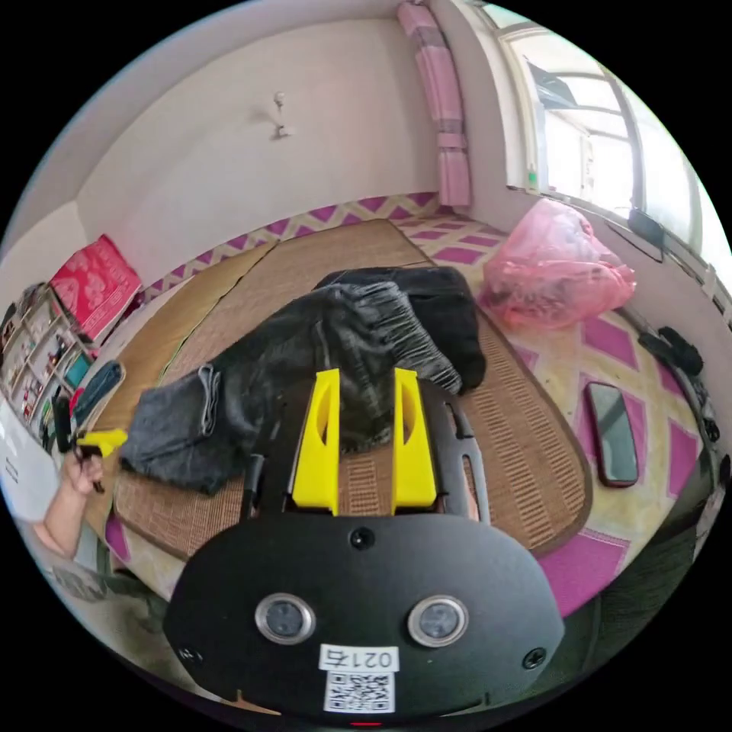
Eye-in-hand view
The estimated depth of the point at <269, 235> from the camera is 1.72 metres.
The estimated depth of the point at <419, 492> from the camera is 0.06 metres.
The estimated depth of the point at <285, 205> from the camera is 1.55 metres.
The estimated depth of the point at <191, 243> from the camera is 1.63 metres.
The estimated depth of the point at <191, 255> from the camera is 1.71 metres.
The estimated depth of the point at <306, 466> from the camera is 0.07 metres.
